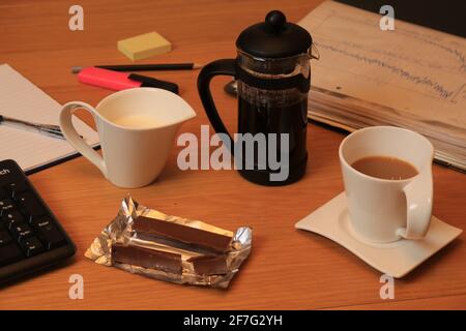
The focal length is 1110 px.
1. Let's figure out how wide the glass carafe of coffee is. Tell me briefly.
The glass carafe of coffee: about 10.7 centimeters.
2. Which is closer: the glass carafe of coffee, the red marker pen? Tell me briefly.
The glass carafe of coffee is closer.
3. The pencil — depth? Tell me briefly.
About 139.0 centimeters.
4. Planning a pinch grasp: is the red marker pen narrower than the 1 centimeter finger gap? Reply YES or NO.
NO
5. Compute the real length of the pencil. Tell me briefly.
around 16.3 centimeters
